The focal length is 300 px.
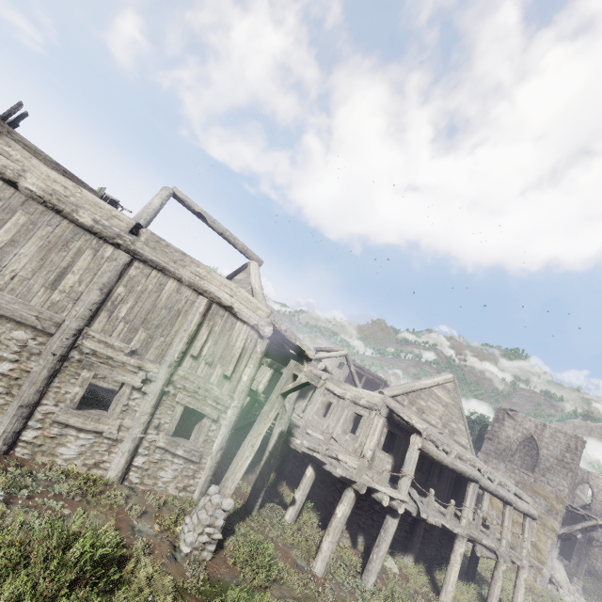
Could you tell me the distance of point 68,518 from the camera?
5.79m

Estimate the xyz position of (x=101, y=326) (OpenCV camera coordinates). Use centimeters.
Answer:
(-494, 64, 743)

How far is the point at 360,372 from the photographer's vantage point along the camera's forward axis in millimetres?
37781

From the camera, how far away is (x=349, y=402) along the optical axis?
15.2 m

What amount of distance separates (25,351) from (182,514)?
5391 mm

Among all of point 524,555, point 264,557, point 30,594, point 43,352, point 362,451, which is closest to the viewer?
point 30,594

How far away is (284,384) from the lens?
25.6 feet

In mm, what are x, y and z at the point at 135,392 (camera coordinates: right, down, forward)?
(-4328, 2404, 7891)

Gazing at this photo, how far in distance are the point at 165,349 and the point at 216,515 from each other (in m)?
4.28

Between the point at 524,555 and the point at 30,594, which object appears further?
the point at 524,555

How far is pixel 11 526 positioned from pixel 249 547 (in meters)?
4.94

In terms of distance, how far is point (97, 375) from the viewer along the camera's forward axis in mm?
15219

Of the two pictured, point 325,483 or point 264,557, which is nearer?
point 264,557

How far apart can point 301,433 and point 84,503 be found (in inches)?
320

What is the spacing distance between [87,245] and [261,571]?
876cm

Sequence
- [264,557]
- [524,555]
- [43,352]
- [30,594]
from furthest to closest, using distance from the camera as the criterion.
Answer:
[524,555]
[264,557]
[43,352]
[30,594]

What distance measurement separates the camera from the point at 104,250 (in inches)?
297

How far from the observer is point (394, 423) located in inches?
549

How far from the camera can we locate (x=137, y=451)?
7863 millimetres

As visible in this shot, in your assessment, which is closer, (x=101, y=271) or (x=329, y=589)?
(x=101, y=271)

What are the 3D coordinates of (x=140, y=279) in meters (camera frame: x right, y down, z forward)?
(-4.24, -0.56, 7.96)

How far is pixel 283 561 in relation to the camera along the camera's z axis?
8219 mm

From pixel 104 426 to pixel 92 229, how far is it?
484 cm
